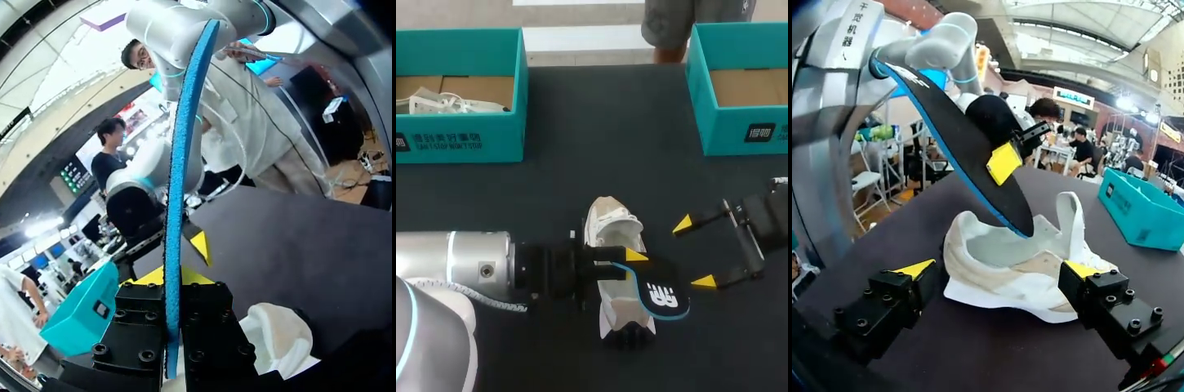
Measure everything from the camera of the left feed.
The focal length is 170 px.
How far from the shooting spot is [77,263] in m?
4.086

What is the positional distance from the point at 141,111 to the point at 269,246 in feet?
22.099

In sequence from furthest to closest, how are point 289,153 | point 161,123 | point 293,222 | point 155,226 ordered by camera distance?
1. point 161,123
2. point 289,153
3. point 293,222
4. point 155,226

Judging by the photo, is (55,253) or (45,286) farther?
(55,253)

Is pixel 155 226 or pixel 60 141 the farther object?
pixel 60 141

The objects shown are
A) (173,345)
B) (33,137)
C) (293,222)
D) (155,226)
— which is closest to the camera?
(173,345)

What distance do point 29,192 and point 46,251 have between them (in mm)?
2354

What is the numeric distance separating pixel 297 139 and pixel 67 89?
6324 mm

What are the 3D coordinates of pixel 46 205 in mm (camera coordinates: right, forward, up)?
(-5682, 4774, -332)

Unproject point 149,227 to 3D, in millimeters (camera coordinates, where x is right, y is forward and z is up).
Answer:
(-69, 246, -47)

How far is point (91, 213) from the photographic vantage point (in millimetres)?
5828

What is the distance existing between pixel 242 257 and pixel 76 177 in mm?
6893

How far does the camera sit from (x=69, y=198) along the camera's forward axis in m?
5.336

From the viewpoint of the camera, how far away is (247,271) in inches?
12.17

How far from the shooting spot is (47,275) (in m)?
3.512

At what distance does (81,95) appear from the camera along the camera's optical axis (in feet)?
13.147

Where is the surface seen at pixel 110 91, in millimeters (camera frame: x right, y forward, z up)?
(-2727, 4499, 3576)

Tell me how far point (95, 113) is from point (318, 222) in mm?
6461

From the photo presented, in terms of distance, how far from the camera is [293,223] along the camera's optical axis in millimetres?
329

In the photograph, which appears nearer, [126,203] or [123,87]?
[126,203]

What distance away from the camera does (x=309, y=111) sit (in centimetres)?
120.4

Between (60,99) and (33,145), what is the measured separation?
1.774 m

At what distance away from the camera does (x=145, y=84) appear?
210.49 inches
